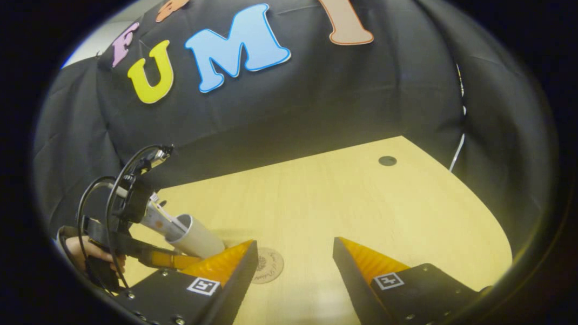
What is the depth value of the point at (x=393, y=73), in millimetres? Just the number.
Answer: 409
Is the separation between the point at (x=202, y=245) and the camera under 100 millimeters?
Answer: No
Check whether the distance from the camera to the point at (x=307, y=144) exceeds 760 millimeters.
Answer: No
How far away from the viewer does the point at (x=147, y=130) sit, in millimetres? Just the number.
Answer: 635
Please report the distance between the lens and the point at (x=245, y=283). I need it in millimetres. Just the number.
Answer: 90
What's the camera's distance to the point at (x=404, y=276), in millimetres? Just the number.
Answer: 60
